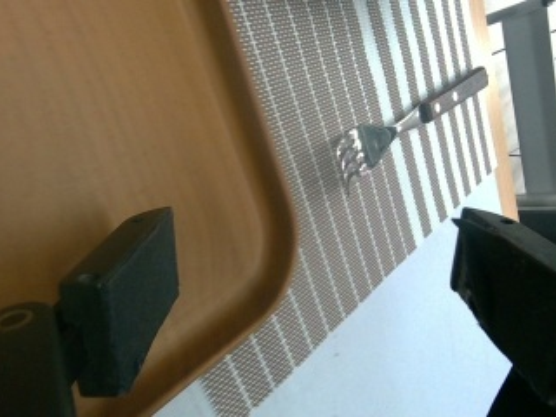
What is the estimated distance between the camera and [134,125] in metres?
0.12

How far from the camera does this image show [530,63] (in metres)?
1.69

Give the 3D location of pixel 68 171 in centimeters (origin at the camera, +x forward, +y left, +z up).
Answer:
(10.4, 5.8, 1.0)

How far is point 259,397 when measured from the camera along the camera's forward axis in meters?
0.15

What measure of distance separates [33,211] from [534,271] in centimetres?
11.6

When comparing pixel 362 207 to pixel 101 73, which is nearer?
pixel 101 73

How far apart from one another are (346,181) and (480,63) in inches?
7.88

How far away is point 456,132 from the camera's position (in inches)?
10.72

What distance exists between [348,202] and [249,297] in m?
0.08

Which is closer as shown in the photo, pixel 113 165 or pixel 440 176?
pixel 113 165

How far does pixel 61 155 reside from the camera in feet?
0.34

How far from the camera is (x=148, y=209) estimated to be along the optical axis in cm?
11.8

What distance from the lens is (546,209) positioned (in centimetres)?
186.7

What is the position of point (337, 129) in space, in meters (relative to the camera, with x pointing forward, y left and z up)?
(0.184, -0.029, 0.039)

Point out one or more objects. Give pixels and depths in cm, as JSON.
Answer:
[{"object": "fork", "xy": [374, 139], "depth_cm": 20.2}]

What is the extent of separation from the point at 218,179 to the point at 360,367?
133mm

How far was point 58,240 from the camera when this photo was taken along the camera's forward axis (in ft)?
0.34

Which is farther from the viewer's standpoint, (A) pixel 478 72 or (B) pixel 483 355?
(B) pixel 483 355
